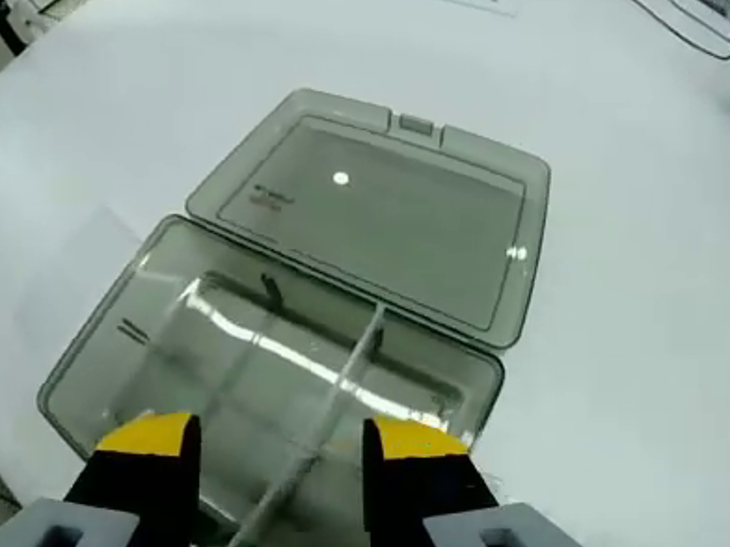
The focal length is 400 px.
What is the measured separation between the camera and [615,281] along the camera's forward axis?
198mm

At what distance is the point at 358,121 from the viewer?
221 mm

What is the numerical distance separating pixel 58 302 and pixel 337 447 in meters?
0.194

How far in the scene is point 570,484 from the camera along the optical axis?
0.495 ft

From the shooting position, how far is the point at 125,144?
0.260 metres

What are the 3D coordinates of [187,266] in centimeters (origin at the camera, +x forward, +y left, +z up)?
(18.7, 9.1, 0.3)

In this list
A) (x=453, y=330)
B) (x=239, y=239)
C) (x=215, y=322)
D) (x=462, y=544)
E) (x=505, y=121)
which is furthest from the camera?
(x=505, y=121)

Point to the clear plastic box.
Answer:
(123, 391)

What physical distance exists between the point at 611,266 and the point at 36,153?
0.477m

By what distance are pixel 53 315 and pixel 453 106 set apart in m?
0.311

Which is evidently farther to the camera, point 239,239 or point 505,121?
point 505,121

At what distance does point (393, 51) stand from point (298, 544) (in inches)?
13.80

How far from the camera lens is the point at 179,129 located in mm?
263

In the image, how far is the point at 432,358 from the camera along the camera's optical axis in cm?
16.2

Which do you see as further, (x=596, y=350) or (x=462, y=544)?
(x=596, y=350)

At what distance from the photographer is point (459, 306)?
0.538 ft

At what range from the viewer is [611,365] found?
0.579ft

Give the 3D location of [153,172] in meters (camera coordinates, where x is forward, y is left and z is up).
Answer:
(0.243, 0.148, 0.072)
